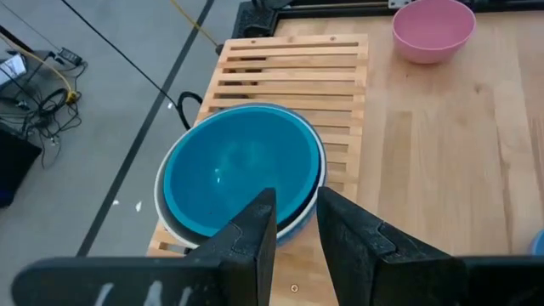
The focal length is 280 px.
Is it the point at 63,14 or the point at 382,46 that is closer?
the point at 382,46

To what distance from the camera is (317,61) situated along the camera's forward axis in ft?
1.424

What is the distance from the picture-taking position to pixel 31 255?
1590 millimetres

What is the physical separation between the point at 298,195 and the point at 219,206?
8.8 centimetres

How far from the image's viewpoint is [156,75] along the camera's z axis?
6.702 ft

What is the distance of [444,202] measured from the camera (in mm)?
451

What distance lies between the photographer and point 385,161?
50.7cm

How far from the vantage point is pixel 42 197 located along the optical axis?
1778 mm

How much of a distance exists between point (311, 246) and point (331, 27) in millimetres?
545

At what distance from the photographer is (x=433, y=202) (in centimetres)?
45.6

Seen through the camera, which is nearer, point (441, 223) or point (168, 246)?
point (168, 246)

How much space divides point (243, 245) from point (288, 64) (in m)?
0.418

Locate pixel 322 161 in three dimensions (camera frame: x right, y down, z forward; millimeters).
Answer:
(45, 6, 259)

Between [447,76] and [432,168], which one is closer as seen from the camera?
[432,168]

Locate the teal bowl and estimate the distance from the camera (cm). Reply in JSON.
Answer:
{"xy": [242, 166], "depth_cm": 31.5}

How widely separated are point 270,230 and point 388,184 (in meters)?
0.451

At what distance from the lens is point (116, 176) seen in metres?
1.716

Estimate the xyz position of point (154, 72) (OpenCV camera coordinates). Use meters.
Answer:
(-0.905, -0.627, 2.066)
